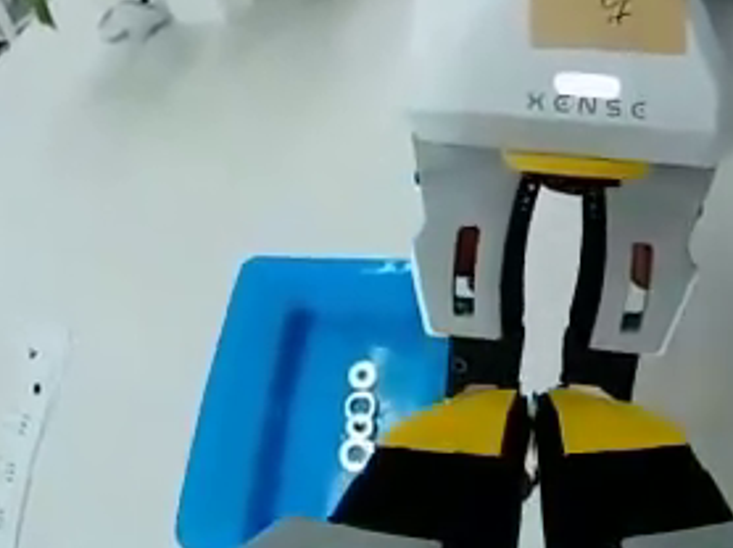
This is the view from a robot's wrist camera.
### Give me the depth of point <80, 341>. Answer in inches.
15.6 inches

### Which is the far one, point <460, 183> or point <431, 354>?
point <431, 354>

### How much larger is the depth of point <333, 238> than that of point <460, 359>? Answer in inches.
8.1 inches

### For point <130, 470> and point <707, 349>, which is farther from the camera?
point <130, 470>

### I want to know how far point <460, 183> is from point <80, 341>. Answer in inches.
14.3 inches

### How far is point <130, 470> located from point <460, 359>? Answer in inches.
10.6 inches

